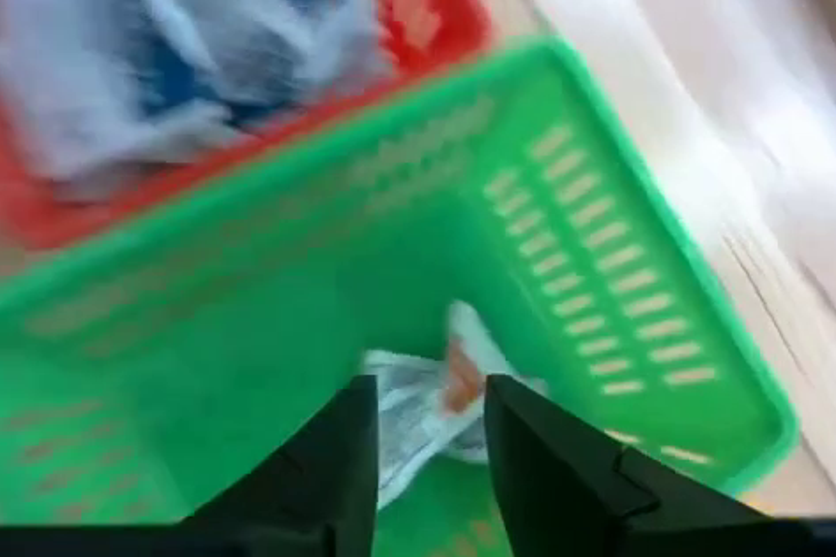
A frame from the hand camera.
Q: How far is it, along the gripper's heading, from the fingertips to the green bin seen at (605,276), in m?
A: The green bin seen at (605,276): 0.06 meters.
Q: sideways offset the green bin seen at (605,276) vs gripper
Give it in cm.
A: Approximately 5 centimeters right.
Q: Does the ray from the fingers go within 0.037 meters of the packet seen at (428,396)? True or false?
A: true
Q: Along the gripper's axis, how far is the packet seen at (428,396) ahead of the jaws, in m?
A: I'd say 0.05 meters.
